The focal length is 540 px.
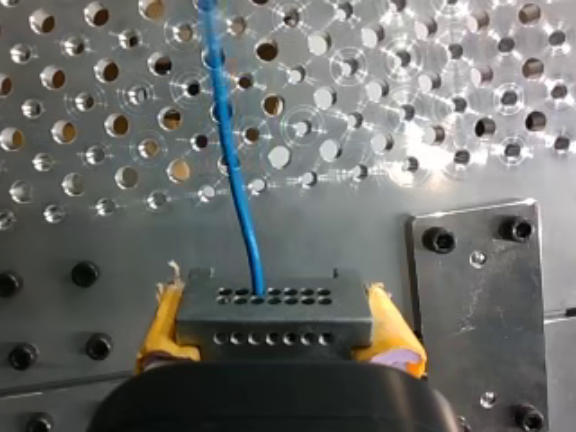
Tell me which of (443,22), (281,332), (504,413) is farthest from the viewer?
(504,413)

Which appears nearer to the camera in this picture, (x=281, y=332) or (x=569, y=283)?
(x=281, y=332)

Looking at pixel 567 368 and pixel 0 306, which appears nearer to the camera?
pixel 0 306

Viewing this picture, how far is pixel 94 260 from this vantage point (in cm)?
21.1

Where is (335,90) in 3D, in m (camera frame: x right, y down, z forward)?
(0.018, -0.048, 0.210)

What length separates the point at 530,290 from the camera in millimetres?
223

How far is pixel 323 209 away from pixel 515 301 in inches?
3.41

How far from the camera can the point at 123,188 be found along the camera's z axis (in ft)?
0.684

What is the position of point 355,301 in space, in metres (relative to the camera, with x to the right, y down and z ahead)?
(0.014, 0.018, 0.116)

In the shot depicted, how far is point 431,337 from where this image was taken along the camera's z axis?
0.732ft

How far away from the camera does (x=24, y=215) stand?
20.7cm

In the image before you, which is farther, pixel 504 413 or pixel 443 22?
pixel 504 413

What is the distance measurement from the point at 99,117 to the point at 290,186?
77mm

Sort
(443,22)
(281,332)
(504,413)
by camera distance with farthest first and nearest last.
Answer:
(504,413) > (443,22) > (281,332)

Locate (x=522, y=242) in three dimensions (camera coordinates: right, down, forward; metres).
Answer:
(0.091, 0.010, 0.215)

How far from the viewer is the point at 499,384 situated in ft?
0.748

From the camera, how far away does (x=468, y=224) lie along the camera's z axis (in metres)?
0.217

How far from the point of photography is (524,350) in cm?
22.6

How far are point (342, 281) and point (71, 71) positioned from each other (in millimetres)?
140

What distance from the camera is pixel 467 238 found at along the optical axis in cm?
21.8

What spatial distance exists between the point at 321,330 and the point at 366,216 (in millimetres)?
114

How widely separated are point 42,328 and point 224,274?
7.6cm

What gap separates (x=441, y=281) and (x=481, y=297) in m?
0.018
